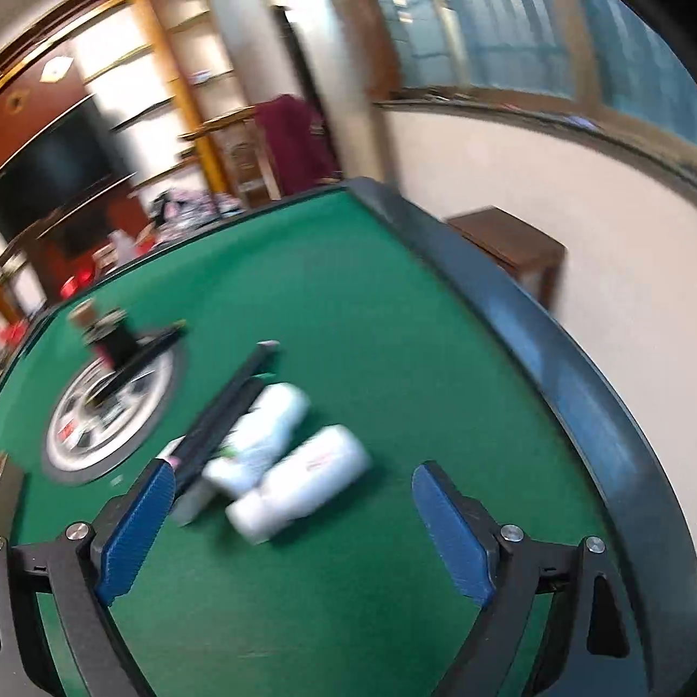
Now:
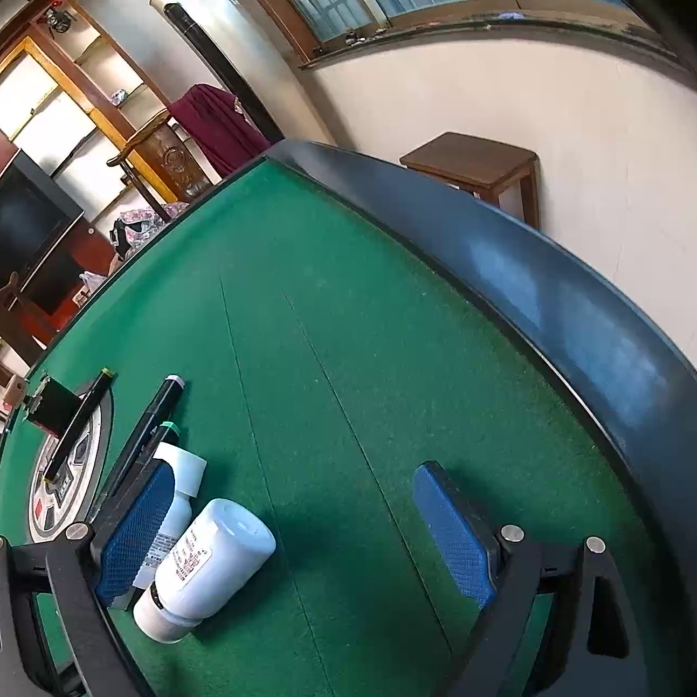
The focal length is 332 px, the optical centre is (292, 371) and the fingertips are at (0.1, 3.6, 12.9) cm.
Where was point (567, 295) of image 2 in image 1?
[566, 371]
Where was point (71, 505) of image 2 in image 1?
[120, 432]
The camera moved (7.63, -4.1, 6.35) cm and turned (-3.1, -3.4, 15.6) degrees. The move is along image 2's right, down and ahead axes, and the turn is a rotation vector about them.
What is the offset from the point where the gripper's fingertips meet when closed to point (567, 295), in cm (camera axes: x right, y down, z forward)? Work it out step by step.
In image 1: (566, 371)
Lens distortion: too large to triangulate
Depth by eye ≈ 11.6 cm
Right of the camera ≈ 13.3 cm
Down from the camera ≈ -3.7 cm
Offset = (right, down, depth) - fingertips = (13.3, -3.7, 11.6) - (0.1, 3.6, 12.9) = (13.2, -7.3, -1.3) cm
If I closed now, would that point be between the fingertips? no
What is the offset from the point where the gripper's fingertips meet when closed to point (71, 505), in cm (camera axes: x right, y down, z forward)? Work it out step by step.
In image 1: (120, 432)
Lens distortion: too large to triangulate
Depth by eye ≈ 24.0 cm
Right of the camera ≈ -20.6 cm
Down from the camera ≈ 12.5 cm
Offset = (right, down, depth) - fingertips = (-20.6, 12.5, 24.0) - (0.1, 3.6, 12.9) = (-20.7, 8.9, 11.1) cm
If I closed now, would that point be between the fingertips? no
